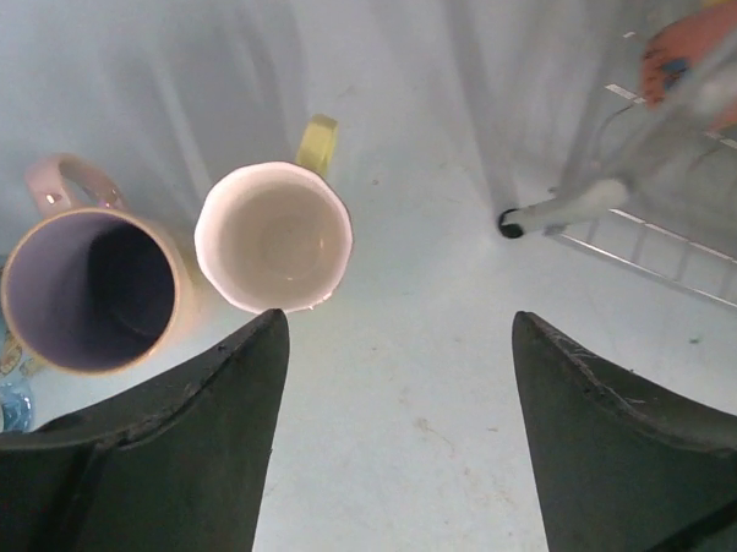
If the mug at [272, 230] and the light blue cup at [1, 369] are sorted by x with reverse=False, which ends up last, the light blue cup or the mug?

the mug

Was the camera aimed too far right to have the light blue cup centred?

yes

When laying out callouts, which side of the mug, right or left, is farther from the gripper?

left

